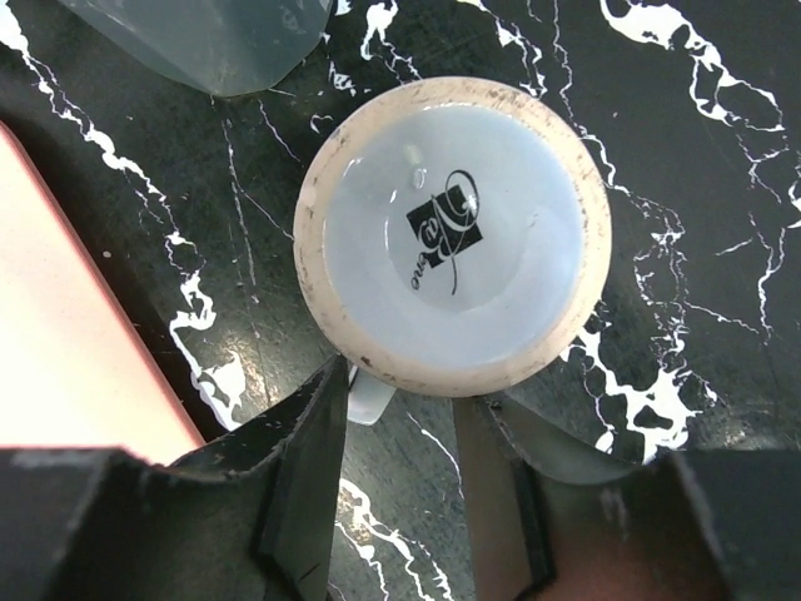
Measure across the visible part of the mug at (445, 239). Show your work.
Physical size ≈ 7.6 cm
Opposite edges: (298, 277), (606, 198)
Size in pixels = √((606 − 298)² + (277 − 198)²) = 318 px
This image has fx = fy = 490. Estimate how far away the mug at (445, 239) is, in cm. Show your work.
Distance = focal length × physical size ÷ size in pixels = 490 × 7.6 ÷ 318 = 11.7 cm
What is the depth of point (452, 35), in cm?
18.3
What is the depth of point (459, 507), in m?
0.21
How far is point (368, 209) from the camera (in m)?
0.12
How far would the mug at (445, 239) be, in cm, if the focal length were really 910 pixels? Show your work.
Distance = focal length × physical size ÷ size in pixels = 910 × 7.6 ÷ 318 = 21.7 cm
